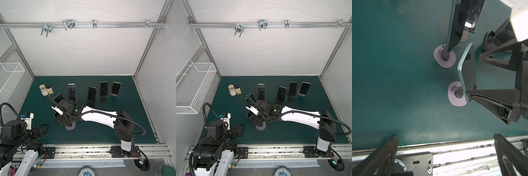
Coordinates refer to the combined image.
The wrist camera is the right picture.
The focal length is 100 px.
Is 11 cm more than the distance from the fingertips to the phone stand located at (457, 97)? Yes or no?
No
